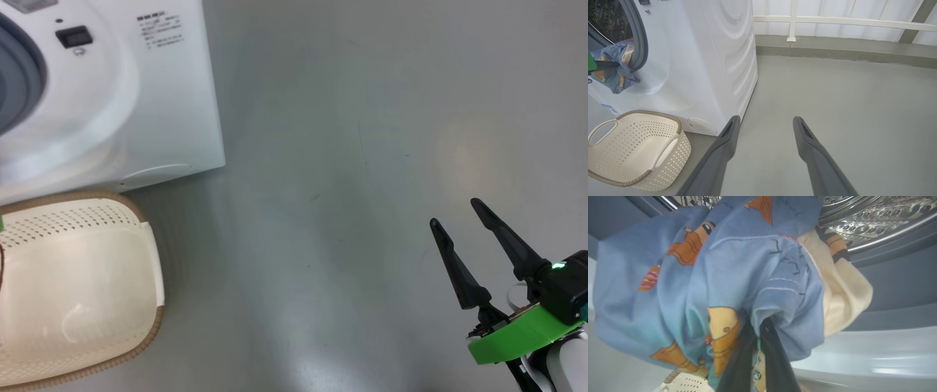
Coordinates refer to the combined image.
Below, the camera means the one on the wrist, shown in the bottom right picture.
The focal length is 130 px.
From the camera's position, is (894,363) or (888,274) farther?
(894,363)

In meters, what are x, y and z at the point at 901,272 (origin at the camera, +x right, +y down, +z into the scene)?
(0.089, -0.012, 0.082)

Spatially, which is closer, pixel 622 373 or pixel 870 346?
pixel 870 346

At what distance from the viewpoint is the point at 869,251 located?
0.345 ft

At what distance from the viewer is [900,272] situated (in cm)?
8.2

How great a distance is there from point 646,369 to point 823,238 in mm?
481

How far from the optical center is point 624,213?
0.311 ft

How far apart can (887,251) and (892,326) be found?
54mm

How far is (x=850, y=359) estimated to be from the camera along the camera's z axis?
136mm

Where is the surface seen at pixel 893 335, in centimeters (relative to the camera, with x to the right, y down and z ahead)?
(9.7, 3.3, 9.4)

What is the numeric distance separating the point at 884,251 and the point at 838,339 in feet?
0.266

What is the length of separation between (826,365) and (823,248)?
0.128 metres

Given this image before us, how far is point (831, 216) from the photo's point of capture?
0.342 m

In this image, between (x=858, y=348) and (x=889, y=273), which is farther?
(x=858, y=348)

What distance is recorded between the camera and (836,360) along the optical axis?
0.469ft

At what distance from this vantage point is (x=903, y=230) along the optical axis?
0.094 m

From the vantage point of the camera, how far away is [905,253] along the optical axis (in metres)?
0.085
